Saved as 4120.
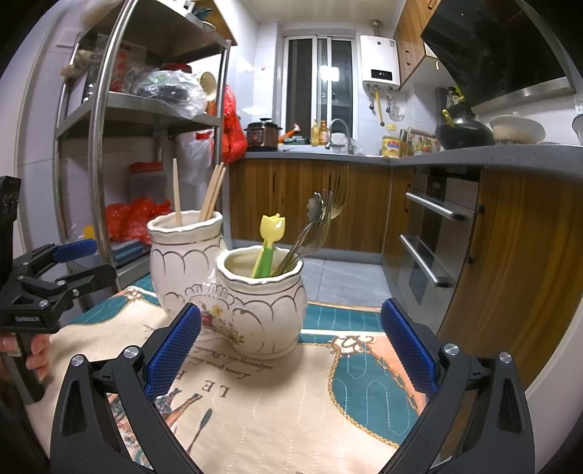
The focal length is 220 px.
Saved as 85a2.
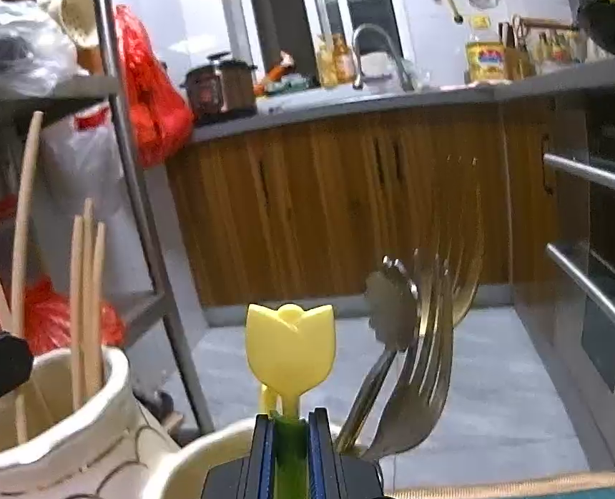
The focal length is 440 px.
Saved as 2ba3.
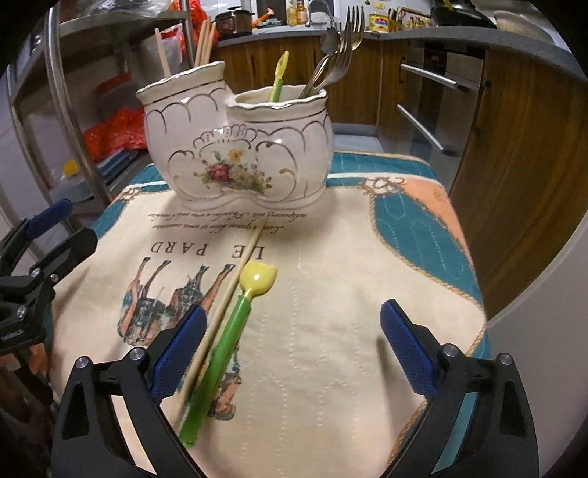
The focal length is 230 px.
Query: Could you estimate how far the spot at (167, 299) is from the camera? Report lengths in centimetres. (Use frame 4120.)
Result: 19.5
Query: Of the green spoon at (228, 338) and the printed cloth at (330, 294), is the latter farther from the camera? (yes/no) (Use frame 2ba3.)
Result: yes
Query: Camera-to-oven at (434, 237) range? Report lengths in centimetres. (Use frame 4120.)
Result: 69.8
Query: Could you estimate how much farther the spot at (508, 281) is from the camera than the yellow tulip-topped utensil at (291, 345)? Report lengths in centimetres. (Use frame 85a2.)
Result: 134.2
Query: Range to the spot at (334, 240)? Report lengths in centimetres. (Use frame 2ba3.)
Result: 17.7
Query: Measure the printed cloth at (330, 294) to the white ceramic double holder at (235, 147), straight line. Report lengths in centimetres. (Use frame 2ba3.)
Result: 12.9
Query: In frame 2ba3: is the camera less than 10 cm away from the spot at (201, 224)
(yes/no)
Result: no
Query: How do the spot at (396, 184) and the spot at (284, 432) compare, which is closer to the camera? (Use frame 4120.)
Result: spot at (284, 432)
